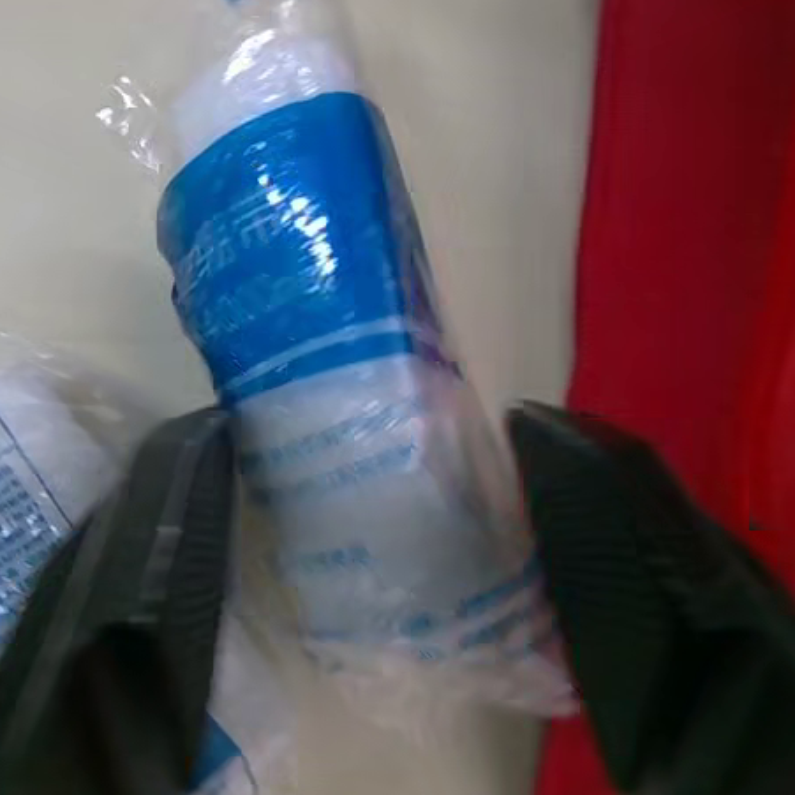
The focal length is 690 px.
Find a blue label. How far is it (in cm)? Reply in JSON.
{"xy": [288, 230], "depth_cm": 9.3}
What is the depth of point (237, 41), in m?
0.098
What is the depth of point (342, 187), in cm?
9.4
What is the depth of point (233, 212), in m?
0.094
